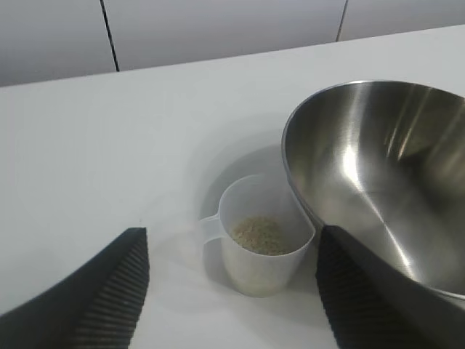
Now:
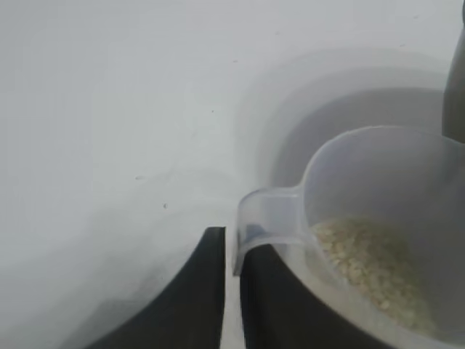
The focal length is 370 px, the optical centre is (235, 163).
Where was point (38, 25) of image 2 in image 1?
[61, 100]
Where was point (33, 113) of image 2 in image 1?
[61, 161]
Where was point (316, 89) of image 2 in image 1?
[241, 141]
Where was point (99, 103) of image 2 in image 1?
[102, 154]
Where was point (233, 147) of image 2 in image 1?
[184, 181]
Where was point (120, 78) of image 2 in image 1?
[115, 136]
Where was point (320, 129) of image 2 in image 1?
[240, 168]
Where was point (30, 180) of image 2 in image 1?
[61, 204]
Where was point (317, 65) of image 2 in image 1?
[245, 123]
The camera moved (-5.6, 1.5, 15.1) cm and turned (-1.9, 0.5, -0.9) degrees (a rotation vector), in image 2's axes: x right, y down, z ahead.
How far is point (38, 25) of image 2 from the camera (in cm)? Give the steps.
Same point in image 1: (61, 100)
Lens distortion: small
Without the rotation = (61, 100) rotated by (1.9, -0.5, 0.9) degrees = (57, 84)
Disparity in y = 84 - 25 = 59 px
Pixels from centre = 84 - 163 = -79 px
Depth = (focal length * move down - pixels from centre * move ahead) / disparity = (370 * 1.5 - (-79) * 15.1) / 59 = (555 - (-1192.9)) / 59 = 1747.9 / 59 = 29.6 cm
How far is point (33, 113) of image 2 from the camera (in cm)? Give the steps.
Same point in image 1: (61, 161)
Lens distortion: small
Without the rotation = (61, 161) rotated by (1.9, -0.5, 0.9) degrees = (57, 146)
Disparity in y = 146 - 113 = 33 px
Pixels from centre = 146 - 163 = -17 px
Depth = (focal length * move down - pixels from centre * move ahead) / disparity = (370 * 1.5 - (-17) * 15.1) / 33 = (555 - (-256.7)) / 33 = 811.7 / 33 = 24.6 cm
